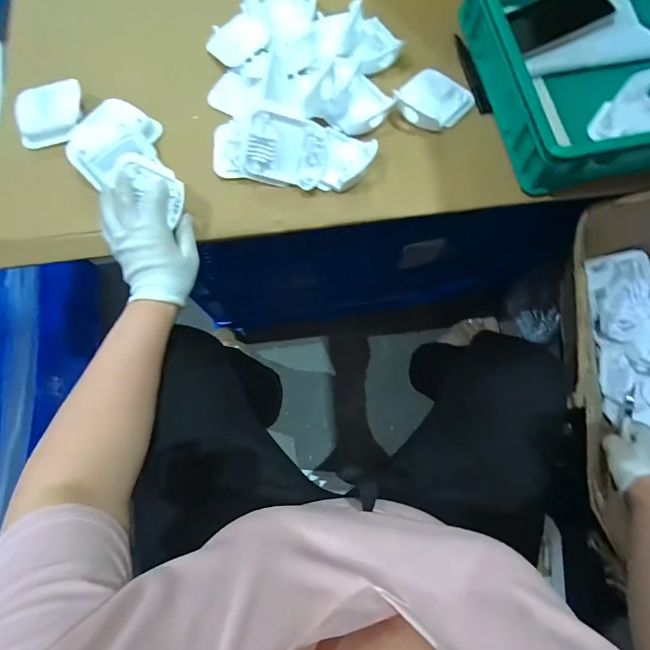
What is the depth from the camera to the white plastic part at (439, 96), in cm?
52.4
